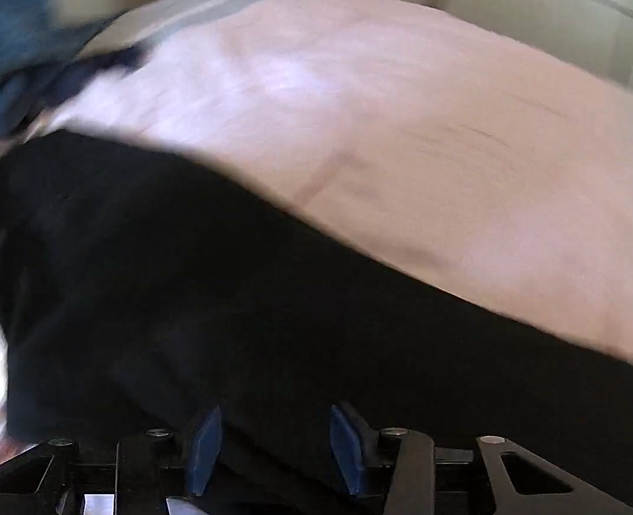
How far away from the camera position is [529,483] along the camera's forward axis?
72 millimetres

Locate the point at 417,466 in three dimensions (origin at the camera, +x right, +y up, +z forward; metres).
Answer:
(0.021, -0.041, 0.080)

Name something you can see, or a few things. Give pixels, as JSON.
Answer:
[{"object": "black garment", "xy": [244, 281]}]

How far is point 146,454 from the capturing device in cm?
8.1

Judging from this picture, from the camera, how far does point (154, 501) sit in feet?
0.207

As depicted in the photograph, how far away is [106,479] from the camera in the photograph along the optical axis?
0.078 meters

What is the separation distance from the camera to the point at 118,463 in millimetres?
76

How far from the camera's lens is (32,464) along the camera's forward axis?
68 millimetres

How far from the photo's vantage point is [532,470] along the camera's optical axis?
76 mm

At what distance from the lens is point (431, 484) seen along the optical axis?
7.3cm
